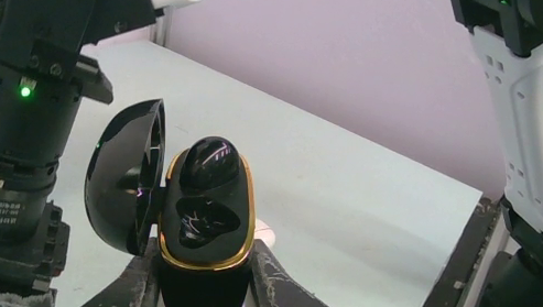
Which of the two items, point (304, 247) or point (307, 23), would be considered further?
point (307, 23)

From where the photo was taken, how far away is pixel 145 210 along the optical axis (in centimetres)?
10.5

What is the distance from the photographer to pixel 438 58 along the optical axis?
2.532 ft

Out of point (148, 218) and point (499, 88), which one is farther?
point (499, 88)

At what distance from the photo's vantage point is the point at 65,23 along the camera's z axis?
0.654ft

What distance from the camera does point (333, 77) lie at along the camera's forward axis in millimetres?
864

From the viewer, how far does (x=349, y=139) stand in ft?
2.601

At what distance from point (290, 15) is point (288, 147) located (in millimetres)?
281

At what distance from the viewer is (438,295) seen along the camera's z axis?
0.514 metres

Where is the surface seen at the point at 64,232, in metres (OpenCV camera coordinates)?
(-0.138, 0.053, 0.299)

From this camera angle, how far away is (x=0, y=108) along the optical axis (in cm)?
22.1

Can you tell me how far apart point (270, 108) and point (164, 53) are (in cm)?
26.6

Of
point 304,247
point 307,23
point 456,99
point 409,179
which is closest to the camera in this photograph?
point 304,247

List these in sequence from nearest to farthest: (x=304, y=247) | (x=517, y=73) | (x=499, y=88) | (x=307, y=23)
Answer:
(x=517, y=73), (x=499, y=88), (x=304, y=247), (x=307, y=23)

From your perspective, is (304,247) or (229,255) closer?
(229,255)

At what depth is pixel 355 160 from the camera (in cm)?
73.4

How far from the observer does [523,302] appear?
46.5 centimetres

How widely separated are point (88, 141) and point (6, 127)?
15.10 inches

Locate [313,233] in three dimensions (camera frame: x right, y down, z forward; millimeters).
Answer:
(46, 93, 546)

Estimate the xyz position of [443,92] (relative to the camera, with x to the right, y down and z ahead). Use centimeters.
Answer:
(26.5, -9.2, 78.4)

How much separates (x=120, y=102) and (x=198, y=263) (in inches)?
25.65

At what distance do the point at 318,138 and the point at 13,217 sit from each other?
22.44 inches

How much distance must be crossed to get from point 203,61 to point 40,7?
2.644ft
